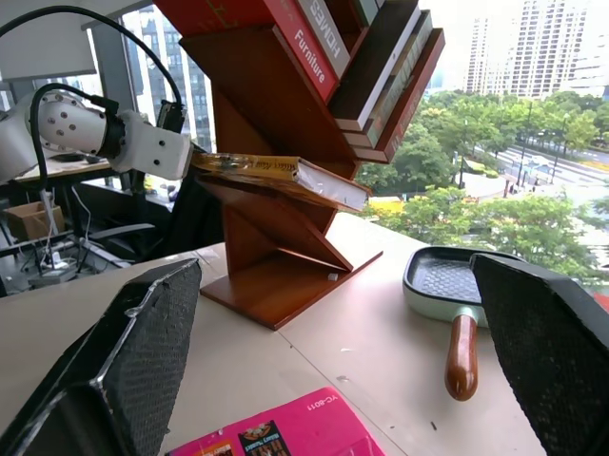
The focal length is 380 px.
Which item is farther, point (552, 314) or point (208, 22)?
point (208, 22)

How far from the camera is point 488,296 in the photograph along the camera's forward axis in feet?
0.30

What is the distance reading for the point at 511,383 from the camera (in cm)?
8.2

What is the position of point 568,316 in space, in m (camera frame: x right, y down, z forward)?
(0.048, 0.016, 0.066)

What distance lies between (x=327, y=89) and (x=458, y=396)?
361 mm

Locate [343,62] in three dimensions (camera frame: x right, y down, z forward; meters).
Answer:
(0.055, -0.210, 0.472)

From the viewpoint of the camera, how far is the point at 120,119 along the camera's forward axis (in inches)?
15.16

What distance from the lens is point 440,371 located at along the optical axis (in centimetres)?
38.3

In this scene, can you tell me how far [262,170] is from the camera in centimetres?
36.9

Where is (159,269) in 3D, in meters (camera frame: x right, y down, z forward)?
(-0.032, 0.010, 0.087)

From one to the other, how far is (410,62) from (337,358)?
41.5 cm

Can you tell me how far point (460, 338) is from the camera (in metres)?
0.38

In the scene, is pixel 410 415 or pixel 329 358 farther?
pixel 329 358

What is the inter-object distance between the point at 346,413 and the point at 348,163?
1.158ft

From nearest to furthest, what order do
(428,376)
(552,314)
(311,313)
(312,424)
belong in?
1. (552,314)
2. (312,424)
3. (428,376)
4. (311,313)

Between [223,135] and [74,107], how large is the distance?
0.23 m

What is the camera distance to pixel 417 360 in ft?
1.32

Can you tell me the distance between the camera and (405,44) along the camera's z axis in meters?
0.52

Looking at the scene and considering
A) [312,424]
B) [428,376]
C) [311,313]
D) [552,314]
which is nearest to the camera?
[552,314]

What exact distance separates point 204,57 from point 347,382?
0.41 metres

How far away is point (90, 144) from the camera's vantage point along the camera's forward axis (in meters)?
0.36

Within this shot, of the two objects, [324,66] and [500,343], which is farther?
[324,66]

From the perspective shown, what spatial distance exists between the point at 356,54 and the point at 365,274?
321 millimetres
